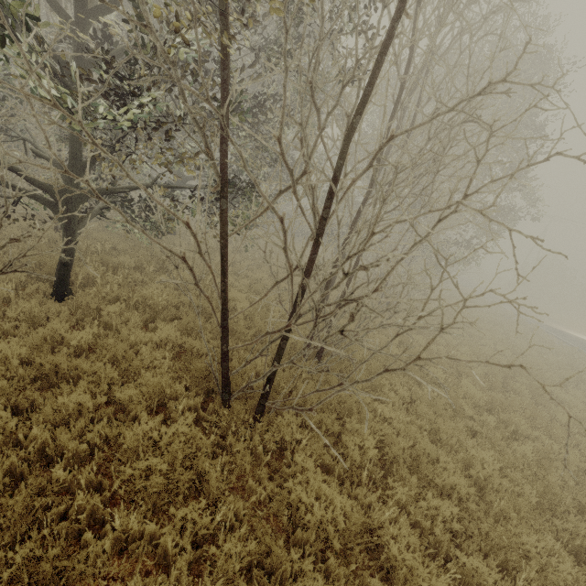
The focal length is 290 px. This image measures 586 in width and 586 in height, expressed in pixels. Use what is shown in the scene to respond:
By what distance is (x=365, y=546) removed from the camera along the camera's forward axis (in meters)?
3.76

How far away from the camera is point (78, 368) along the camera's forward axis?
15.9 feet

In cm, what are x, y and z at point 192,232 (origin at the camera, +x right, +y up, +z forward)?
(-121, 73, 353)

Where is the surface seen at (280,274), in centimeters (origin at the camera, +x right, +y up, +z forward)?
(-62, 95, 1481)

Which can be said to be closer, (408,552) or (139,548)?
(139,548)

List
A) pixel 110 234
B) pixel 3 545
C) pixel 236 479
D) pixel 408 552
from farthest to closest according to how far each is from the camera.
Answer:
1. pixel 110 234
2. pixel 236 479
3. pixel 408 552
4. pixel 3 545

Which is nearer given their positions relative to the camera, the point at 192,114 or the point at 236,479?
the point at 192,114

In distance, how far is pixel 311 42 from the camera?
34.7 feet

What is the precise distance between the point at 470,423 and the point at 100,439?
7767 millimetres

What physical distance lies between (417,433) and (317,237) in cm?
478

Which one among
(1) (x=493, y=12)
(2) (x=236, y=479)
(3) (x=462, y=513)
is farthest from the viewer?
(1) (x=493, y=12)

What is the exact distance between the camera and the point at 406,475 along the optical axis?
4.80 meters

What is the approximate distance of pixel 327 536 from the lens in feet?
12.7

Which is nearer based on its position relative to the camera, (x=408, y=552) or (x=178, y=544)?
(x=178, y=544)

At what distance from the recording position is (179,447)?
3779 mm

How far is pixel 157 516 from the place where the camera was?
3598 mm

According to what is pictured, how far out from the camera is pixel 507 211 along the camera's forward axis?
17344 millimetres

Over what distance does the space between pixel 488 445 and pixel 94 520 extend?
24.5 feet

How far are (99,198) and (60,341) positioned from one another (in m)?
4.00

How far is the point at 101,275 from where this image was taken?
25.1 feet

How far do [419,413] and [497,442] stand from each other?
1.67 m

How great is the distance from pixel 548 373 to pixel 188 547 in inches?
573

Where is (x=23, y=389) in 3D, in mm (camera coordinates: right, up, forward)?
(-4285, -1535, 4656)
